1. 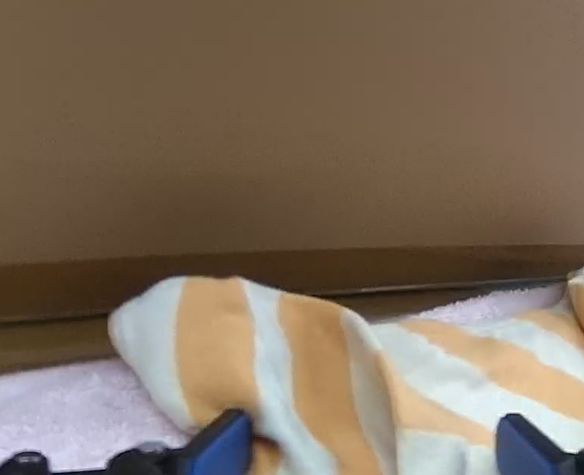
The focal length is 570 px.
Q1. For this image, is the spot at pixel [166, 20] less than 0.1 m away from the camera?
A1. No

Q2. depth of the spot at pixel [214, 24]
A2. Its depth is about 0.169 m.

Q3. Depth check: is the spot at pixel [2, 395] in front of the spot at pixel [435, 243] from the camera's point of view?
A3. Yes

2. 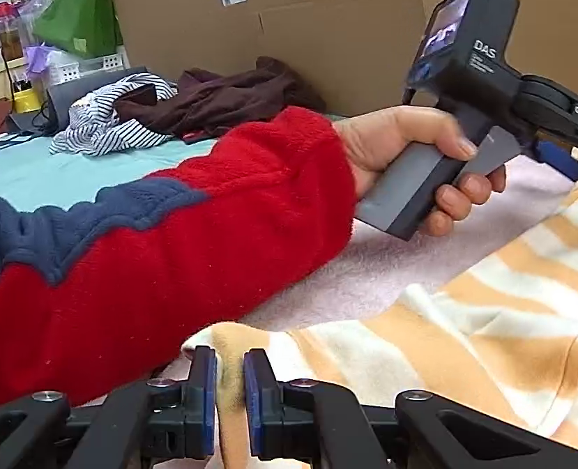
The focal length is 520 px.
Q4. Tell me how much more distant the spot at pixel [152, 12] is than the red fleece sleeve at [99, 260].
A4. 0.769 m farther.

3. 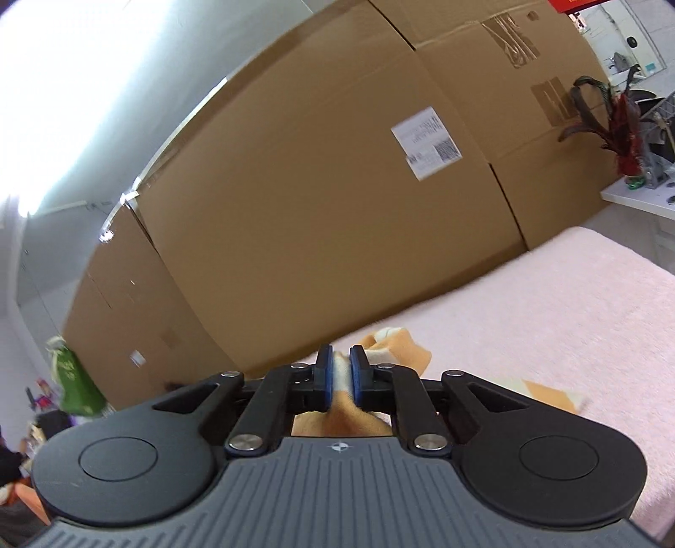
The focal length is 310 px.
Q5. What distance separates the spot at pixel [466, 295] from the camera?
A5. It's about 0.444 m away.

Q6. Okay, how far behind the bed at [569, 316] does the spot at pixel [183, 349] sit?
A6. About 0.507 m.

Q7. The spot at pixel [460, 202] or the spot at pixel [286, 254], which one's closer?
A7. That would be the spot at pixel [460, 202].

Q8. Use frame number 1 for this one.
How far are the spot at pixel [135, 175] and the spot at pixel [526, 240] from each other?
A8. approx 0.209 m

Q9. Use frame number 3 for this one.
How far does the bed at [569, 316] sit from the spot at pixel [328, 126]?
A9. roughly 0.424 m

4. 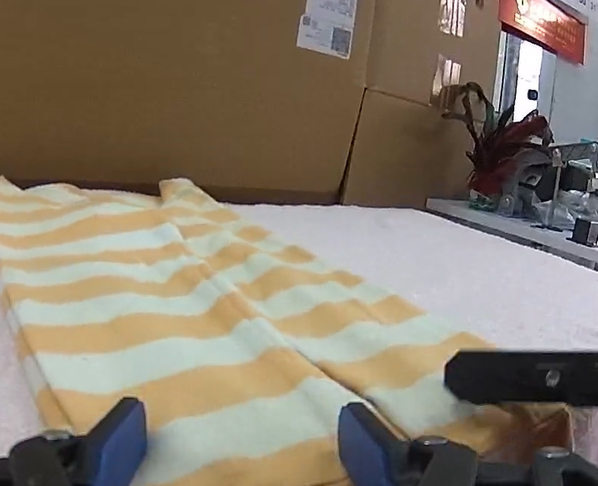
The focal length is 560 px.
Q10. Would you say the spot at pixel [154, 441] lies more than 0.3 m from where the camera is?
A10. No

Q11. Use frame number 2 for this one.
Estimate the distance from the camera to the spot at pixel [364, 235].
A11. 0.315 m.

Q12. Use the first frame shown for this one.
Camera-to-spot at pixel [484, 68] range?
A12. 0.211 m or so.

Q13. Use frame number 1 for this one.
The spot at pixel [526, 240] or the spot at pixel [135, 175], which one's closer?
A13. The spot at pixel [135, 175] is closer.

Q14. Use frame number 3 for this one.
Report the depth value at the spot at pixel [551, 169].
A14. 0.404 m or so.

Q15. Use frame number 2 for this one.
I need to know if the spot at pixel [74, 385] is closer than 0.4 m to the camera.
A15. Yes

